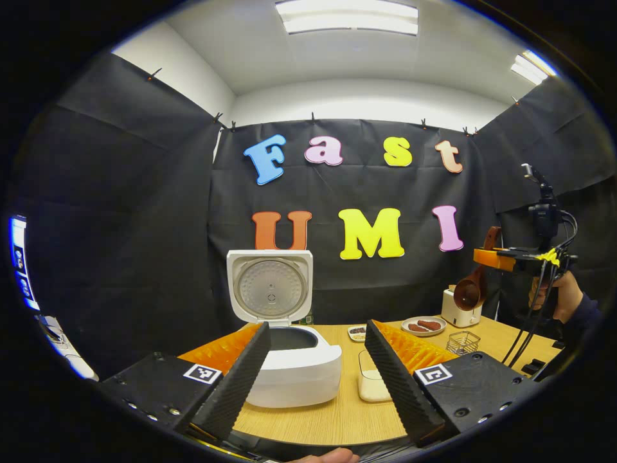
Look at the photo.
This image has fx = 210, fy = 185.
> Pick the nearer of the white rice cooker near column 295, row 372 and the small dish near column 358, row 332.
white rice cooker
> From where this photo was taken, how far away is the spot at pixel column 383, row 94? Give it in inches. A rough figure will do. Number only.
59
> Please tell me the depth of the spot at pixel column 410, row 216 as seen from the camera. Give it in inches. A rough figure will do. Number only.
39
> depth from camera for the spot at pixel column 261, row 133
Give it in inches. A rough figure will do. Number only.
44
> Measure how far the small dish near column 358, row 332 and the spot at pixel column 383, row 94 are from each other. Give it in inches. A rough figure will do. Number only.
87
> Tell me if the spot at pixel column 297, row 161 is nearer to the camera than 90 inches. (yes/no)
yes
